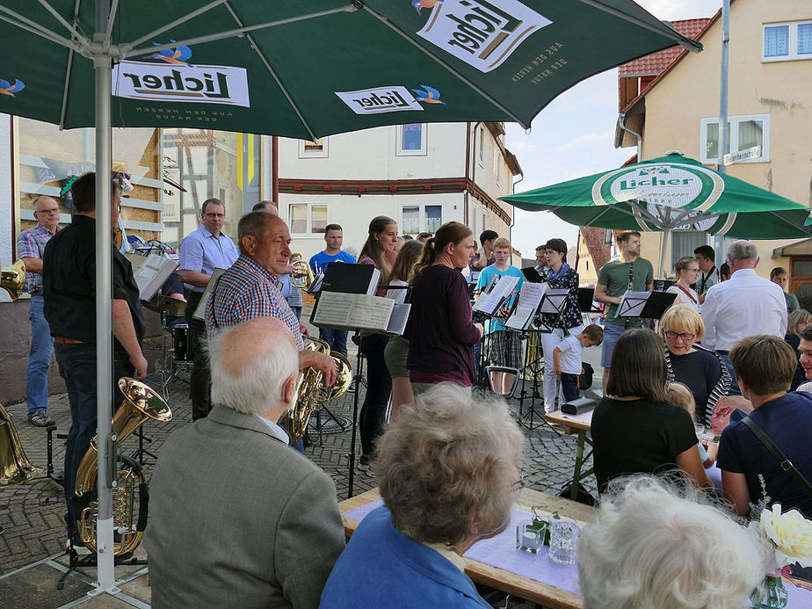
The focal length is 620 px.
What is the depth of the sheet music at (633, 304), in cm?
634.4
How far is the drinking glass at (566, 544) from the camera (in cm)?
212.9
